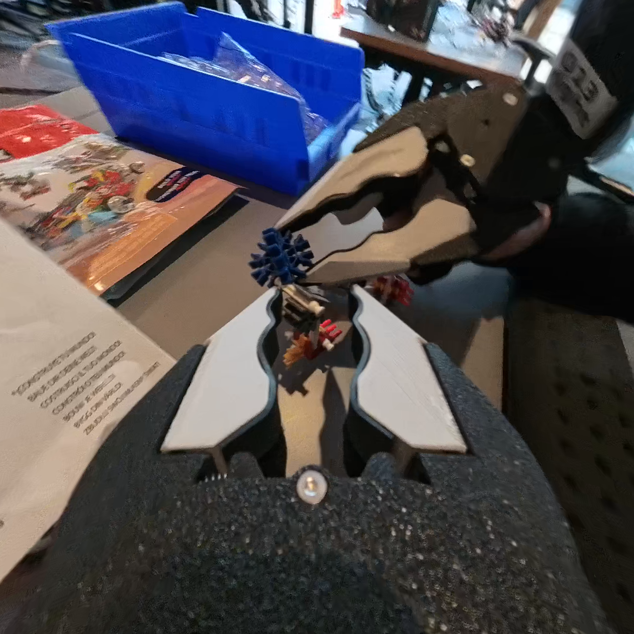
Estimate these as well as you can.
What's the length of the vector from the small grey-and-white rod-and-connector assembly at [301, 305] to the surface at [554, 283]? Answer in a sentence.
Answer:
Between the small grey-and-white rod-and-connector assembly at [301, 305] and the surface at [554, 283], the distance is 249 millimeters.
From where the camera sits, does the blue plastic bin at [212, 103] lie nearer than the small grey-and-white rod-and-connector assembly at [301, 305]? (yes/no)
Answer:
no
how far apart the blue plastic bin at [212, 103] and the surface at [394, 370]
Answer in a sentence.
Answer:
The blue plastic bin at [212, 103] and the surface at [394, 370] sit about 324 millimeters from each other.
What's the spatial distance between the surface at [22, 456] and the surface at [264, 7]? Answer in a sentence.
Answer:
The distance from the surface at [22, 456] to the surface at [264, 7] is 3418 millimeters.
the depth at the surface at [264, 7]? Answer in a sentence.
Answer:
The z-distance from the camera to the surface at [264, 7] is 2228 millimeters.
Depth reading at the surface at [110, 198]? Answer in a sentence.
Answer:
The camera sees the surface at [110, 198] at a depth of 276 millimeters.
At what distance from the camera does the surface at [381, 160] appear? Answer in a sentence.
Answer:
Along the camera's viewing axis, the surface at [381, 160] is 152 millimeters out.
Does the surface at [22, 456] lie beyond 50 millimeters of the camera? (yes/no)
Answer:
yes
